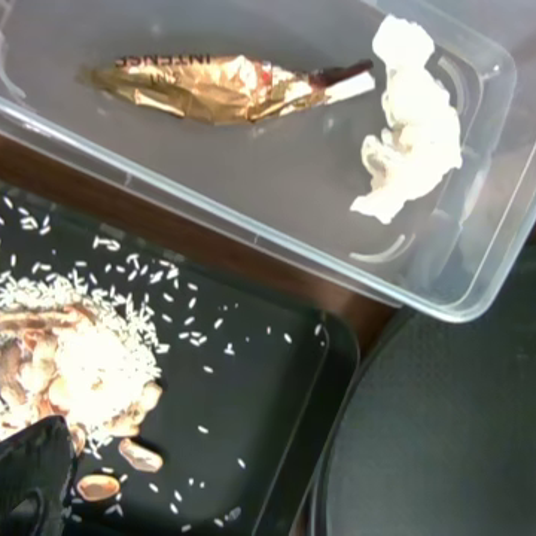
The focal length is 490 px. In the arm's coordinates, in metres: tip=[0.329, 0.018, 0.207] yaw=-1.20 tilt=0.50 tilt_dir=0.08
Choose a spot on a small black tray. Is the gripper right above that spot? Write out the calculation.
Small black tray: at (283, 343)
Spot straight below the gripper: (257, 327)
Gap right in the image ~ 0.018 m
Gap up in the image ~ -0.010 m
Image right, in the arm's axes = (cos(yaw), sin(yaw)) = (cos(-1.20), sin(-1.20)) = (0.362, -0.932)
Image up, in the arm's axes = (-sin(yaw), cos(yaw)) = (0.932, 0.362)
Move = gap right * image right + gap up * image up = 0.018 * (0.362, -0.932) + (-0.010) * (0.932, 0.362) = (-0.003, -0.020) m
Target = tip + move = (0.329, 0.018) + (-0.003, -0.020) = (0.326, -0.002) m
Distance to move = sqrt((-0.003)**2 + (-0.020)**2) = 0.02022 m
Lined up (within 0.02 m)? 0.02022 >= 0.02, so no
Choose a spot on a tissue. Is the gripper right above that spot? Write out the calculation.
Tissue: at (408, 125)
Spot straight below the gripper: (257, 327)
Gap right in the image ~ 0.081 m
Gap up in the image ~ 0.119 m
Image right, in the arm's axes = (cos(yaw), sin(yaw)) = (cos(-1.20), sin(-1.20)) = (0.362, -0.932)
Image up, in the arm's axes = (-sin(yaw), cos(yaw)) = (0.932, 0.362)
Move = gap right * image right + gap up * image up = 0.081 * (0.362, -0.932) + 0.119 * (0.932, 0.362) = (0.140, -0.032) m
Target = tip + move = (0.329, 0.018) + (0.140, -0.032) = (0.469, -0.014) m
Distance to move = sqrt(0.140**2 + (-0.032)**2) = 0.144 m
Lined up (within 0.02 m)? 0.144 >= 0.02, so no
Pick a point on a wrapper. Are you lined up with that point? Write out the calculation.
Wrapper: at (209, 87)
Spot straight below the gripper: (257, 327)
Gap right in the image ~ -0.031 m
Gap up in the image ~ 0.141 m
Image right, in the arm's axes = (cos(yaw), sin(yaw)) = (cos(-1.20), sin(-1.20)) = (0.362, -0.932)
Image up, in the arm's axes = (-sin(yaw), cos(yaw)) = (0.932, 0.362)
Move = gap right * image right + gap up * image up = -0.031 * (0.362, -0.932) + 0.141 * (0.932, 0.362) = (0.120, 0.080) m
Target = tip + move = (0.329, 0.018) + (0.120, 0.080) = (0.449, 0.098) m
Distance to move = sqrt(0.120**2 + 0.080**2) = 0.144 m
Lined up (within 0.02 m)? 0.144 >= 0.02, so no
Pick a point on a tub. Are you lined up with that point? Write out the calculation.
Tub: at (520, 224)
Spot straight below the gripper: (257, 327)
Gap right in the image ~ 0.117 m
Gap up in the image ~ 0.059 m
Image right, in the arm's axes = (cos(yaw), sin(yaw)) = (cos(-1.20), sin(-1.20)) = (0.362, -0.932)
Image up, in the arm's axes = (-sin(yaw), cos(yaw)) = (0.932, 0.362)
Move = gap right * image right + gap up * image up = 0.117 * (0.362, -0.932) + 0.059 * (0.932, 0.362) = (0.097, -0.088) m
Target = tip + move = (0.329, 0.018) + (0.097, -0.088) = (0.426, -0.070) m
Distance to move = sqrt(0.097**2 + (-0.088)**2) = 0.131 m
Lined up (within 0.02 m)? 0.131 >= 0.02, so no
